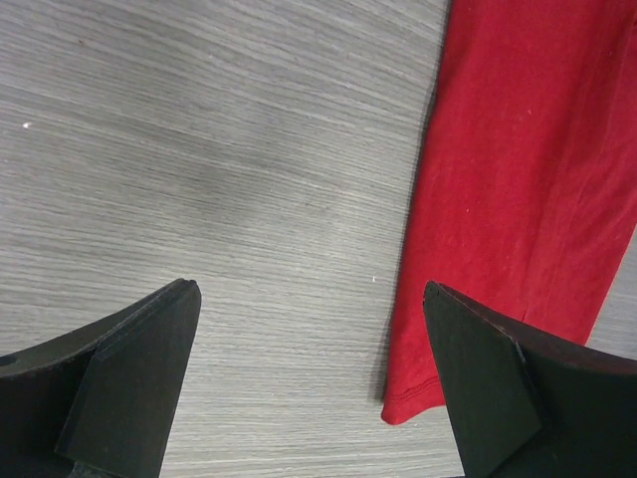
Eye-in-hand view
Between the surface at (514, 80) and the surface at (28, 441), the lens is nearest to the surface at (28, 441).
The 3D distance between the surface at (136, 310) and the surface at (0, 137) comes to 12.7 cm.
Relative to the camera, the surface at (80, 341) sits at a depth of 8.6 cm.
